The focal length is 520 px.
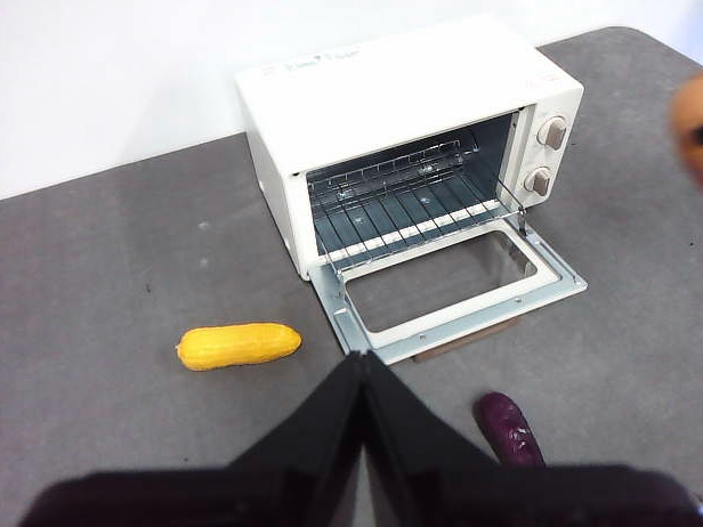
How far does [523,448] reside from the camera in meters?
0.486

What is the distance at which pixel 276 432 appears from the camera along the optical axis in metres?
0.090

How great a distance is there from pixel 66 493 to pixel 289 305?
23.86 inches

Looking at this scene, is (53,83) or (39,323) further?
(53,83)

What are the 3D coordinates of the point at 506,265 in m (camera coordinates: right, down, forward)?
(0.204, 0.002, 0.681)

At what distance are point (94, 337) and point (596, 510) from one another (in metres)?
0.684

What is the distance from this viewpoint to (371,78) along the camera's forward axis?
60.4 centimetres

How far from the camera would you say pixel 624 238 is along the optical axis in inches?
27.52

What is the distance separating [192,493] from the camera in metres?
0.054

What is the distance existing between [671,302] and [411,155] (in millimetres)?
384

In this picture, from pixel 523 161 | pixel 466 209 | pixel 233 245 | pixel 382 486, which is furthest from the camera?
pixel 233 245

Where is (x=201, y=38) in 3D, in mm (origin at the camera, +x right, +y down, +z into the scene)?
(-221, -333, 772)

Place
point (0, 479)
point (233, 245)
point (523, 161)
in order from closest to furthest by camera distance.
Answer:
point (0, 479), point (523, 161), point (233, 245)

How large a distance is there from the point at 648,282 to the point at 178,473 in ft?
2.334

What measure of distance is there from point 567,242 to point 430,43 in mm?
318

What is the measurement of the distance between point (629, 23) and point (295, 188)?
3.220ft

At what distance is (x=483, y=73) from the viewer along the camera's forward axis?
59.7 cm

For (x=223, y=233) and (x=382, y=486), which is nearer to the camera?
(x=382, y=486)

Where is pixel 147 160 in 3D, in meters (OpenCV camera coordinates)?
(-0.337, -0.171, 0.868)

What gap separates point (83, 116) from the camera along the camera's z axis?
0.786 m

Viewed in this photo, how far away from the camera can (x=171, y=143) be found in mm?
874

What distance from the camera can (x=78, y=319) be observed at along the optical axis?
0.660 metres

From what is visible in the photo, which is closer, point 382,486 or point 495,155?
point 382,486
